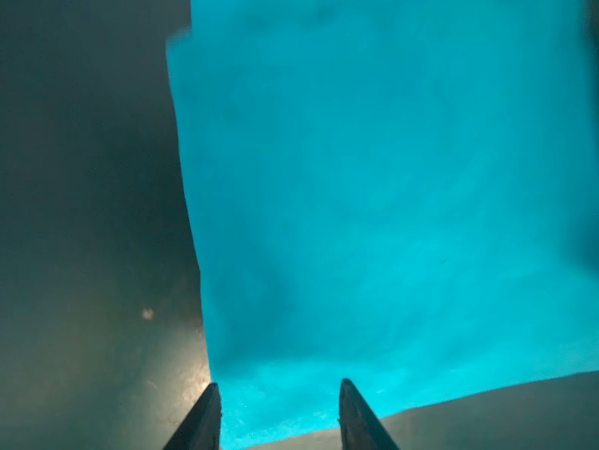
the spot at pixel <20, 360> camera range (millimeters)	125
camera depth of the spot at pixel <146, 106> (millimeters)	134
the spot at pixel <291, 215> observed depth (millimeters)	136
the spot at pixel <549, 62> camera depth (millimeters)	145
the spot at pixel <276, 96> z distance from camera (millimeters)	132
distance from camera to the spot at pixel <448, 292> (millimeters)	143
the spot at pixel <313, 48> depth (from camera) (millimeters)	130
